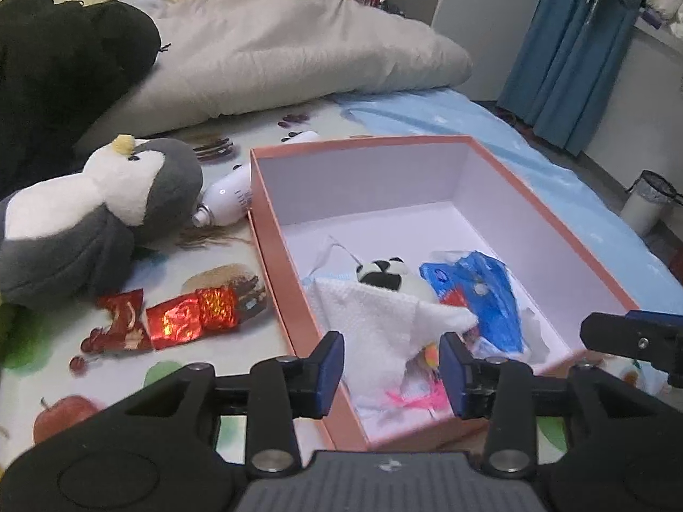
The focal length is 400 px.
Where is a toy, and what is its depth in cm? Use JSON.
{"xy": [391, 272], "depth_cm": 37.0}
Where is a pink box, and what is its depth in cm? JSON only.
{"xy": [409, 197], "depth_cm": 58.1}
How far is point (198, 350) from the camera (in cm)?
36.0
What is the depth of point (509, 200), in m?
0.507
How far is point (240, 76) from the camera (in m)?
0.588
